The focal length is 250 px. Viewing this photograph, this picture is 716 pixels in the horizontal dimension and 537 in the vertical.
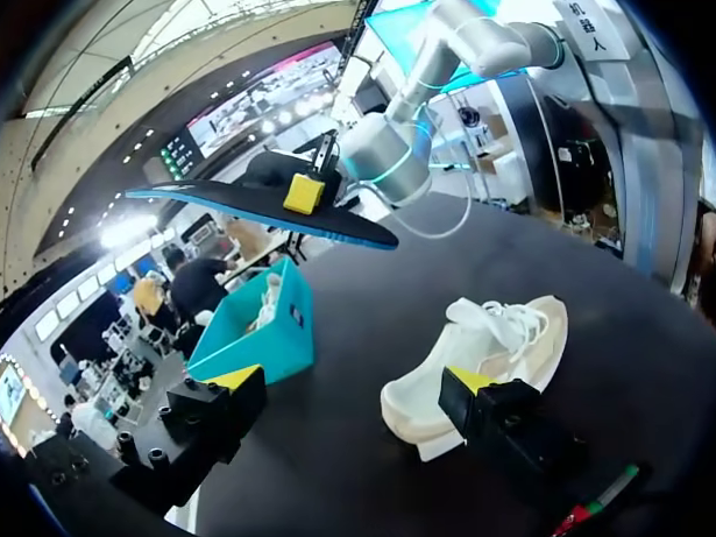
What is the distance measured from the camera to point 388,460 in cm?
25.5

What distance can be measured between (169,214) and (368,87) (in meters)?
6.146

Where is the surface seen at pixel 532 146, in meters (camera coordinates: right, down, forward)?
(1.384, -0.982, 1.409)

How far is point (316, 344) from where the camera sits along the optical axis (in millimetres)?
560

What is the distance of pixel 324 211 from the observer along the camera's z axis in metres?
0.198

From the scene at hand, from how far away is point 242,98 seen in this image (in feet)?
14.783

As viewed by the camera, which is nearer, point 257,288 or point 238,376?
point 238,376

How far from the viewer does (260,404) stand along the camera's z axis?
8.9 cm

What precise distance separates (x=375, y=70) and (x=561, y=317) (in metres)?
5.895

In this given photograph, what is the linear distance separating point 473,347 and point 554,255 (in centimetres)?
32.8

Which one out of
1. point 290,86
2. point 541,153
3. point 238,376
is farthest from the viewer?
point 290,86

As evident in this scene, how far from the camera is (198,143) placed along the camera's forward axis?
468.3 cm

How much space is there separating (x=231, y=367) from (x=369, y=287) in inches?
15.91

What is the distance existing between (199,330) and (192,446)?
5.141ft

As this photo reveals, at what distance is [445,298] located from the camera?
0.475 metres

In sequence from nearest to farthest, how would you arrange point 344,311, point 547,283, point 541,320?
point 541,320 → point 547,283 → point 344,311

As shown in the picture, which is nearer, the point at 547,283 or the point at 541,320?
the point at 541,320

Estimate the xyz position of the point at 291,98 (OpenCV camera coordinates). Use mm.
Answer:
(-1599, -4181, 4831)

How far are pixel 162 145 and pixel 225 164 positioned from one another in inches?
80.87

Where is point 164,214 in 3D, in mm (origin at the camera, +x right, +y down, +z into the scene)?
(-5392, -1556, 5217)

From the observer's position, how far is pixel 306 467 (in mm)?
286

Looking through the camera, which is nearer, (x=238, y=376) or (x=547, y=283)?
(x=238, y=376)

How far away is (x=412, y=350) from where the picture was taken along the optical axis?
0.410 meters
